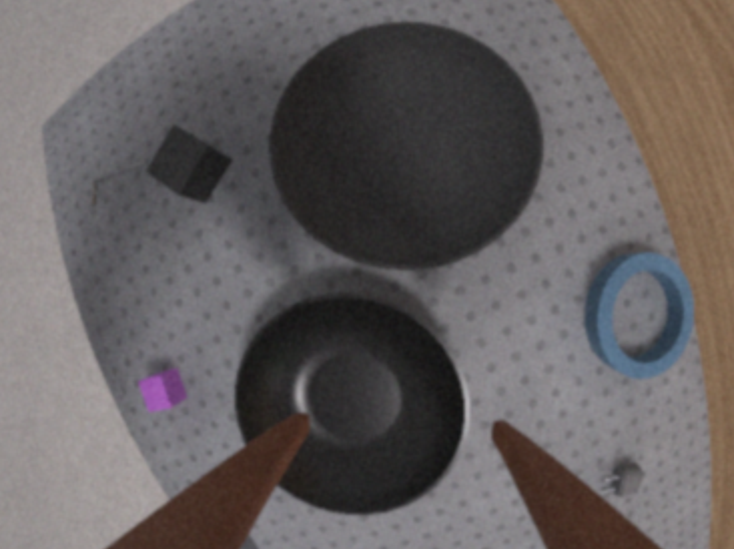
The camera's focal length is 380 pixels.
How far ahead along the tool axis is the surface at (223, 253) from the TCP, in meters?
Approximately 0.132 meters.

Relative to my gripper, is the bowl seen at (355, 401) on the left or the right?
Left.

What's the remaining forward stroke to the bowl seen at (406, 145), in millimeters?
Approximately 128 millimeters.

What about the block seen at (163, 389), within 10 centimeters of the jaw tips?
No.

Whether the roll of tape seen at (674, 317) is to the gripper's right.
Yes.

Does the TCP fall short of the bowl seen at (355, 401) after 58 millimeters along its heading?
Yes.

